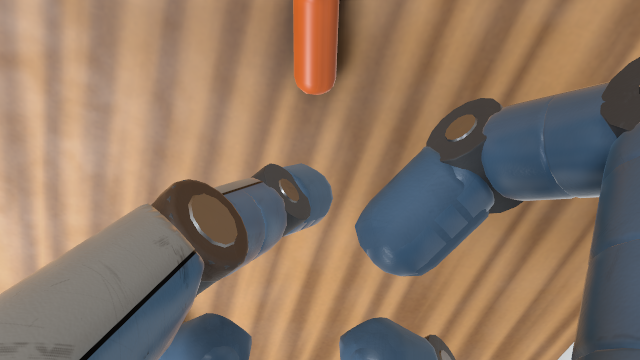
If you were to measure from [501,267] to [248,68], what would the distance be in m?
0.28

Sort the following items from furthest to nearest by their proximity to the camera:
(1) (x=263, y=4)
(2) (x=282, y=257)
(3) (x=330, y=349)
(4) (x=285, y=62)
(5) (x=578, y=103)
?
(3) (x=330, y=349) > (2) (x=282, y=257) > (4) (x=285, y=62) > (1) (x=263, y=4) > (5) (x=578, y=103)

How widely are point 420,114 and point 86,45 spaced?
0.752 ft

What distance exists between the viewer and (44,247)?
41.1 centimetres

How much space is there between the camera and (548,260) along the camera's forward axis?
0.42m

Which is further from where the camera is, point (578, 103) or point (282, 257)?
point (282, 257)

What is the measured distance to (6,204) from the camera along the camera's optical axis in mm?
387

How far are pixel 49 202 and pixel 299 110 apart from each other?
21.6cm

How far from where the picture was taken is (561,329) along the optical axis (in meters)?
0.47

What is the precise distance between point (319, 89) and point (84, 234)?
0.24 metres

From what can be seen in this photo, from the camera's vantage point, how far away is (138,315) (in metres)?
0.07

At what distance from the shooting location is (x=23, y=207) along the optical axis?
38.8cm

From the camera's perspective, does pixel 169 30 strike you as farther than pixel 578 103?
Yes

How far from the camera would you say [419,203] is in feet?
0.35

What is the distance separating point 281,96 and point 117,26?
113mm

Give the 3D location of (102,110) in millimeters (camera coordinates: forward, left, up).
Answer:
(342, 153, 49)

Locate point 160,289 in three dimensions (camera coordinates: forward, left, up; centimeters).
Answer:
(7.8, 2.6, -1.8)

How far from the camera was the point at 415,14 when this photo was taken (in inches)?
12.06

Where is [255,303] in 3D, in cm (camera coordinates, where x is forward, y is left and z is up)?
(44.9, 6.0, -11.4)

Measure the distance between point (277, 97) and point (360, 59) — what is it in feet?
0.20

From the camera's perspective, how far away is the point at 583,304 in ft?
0.22

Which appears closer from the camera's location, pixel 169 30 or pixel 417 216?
pixel 417 216

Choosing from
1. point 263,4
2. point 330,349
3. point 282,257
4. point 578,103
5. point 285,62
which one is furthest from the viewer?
point 330,349
